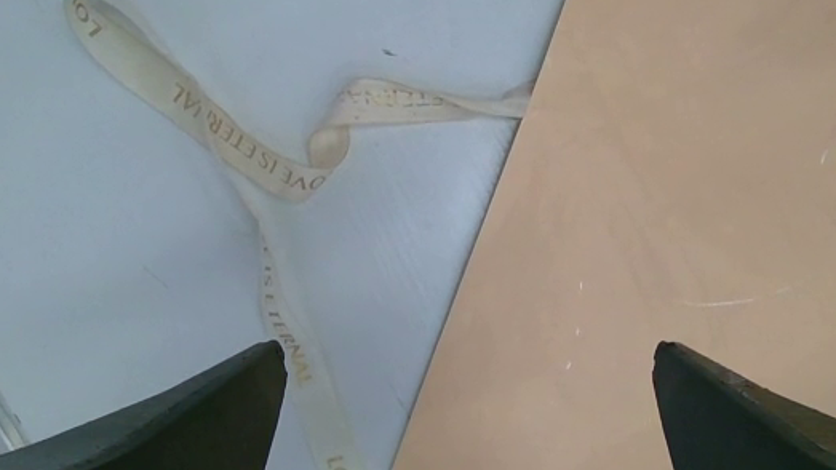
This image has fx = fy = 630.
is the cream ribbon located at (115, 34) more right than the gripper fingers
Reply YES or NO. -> NO
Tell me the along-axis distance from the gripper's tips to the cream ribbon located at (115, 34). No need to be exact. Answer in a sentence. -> The along-axis distance from the fingertips to the cream ribbon located at (115, 34) works out to 22 cm.
